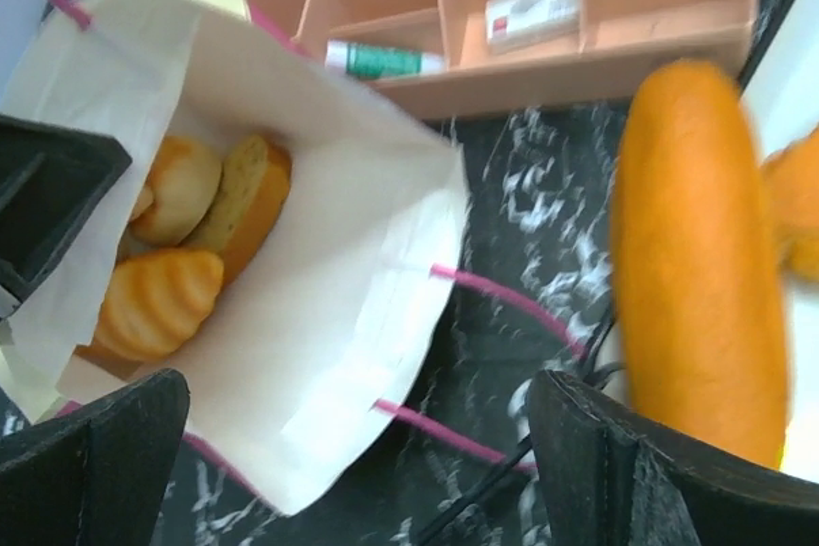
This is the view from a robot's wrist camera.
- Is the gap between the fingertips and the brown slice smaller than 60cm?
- Yes.
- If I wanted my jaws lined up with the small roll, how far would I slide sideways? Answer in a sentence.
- It's 12.6cm to the left.
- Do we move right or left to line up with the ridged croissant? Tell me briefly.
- Easy: left.
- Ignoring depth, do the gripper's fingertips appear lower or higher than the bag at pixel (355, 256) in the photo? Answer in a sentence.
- The gripper's fingertips are lower in the photo.
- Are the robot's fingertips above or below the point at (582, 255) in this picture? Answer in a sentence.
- The robot's fingertips appear below the point at (582, 255) in the picture.
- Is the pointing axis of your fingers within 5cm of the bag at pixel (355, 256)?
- No.
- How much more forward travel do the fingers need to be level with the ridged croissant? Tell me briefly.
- Something like 16.2cm.
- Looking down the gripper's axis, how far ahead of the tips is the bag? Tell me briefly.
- Around 16.0cm to go.
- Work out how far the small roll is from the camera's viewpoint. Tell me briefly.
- 38.9cm from the camera.
